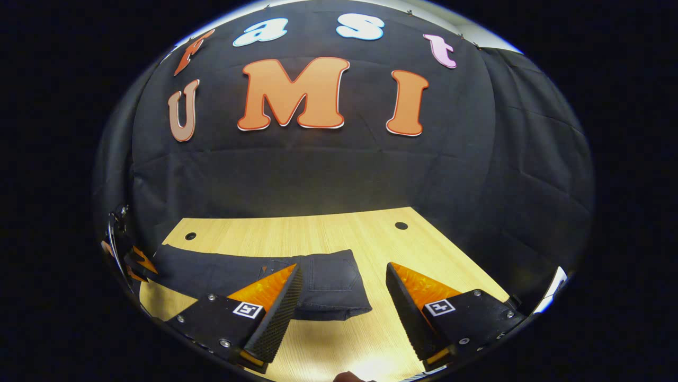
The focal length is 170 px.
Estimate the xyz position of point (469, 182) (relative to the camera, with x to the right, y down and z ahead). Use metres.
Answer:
(0.635, -0.073, 0.657)

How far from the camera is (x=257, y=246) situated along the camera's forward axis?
49.4 centimetres

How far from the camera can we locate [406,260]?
414 mm

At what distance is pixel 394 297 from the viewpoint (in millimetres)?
107

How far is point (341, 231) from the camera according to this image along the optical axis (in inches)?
22.89

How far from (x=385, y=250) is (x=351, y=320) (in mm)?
263

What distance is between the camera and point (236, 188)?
1.902ft

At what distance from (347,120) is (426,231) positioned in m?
0.506

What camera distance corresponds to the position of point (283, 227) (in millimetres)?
609

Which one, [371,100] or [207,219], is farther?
[207,219]

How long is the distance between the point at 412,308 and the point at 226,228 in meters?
0.711

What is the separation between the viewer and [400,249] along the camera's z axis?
46.7 cm

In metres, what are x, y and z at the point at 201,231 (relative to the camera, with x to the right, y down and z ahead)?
(-0.580, 0.172, 0.525)

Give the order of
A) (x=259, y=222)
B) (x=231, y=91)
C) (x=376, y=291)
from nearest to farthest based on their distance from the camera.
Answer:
(x=376, y=291) → (x=231, y=91) → (x=259, y=222)

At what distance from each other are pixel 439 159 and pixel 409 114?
0.255m

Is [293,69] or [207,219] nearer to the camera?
[293,69]

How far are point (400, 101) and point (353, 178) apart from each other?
0.375 metres

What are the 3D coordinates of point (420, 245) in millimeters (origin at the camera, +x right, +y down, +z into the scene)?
(247, 175, 461)

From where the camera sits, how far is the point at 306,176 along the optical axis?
1.967ft

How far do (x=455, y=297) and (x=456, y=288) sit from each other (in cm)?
34.8

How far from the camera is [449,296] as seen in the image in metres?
0.074

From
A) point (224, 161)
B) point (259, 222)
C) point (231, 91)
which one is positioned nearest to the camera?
point (231, 91)

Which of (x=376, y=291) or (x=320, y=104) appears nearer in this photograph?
(x=376, y=291)
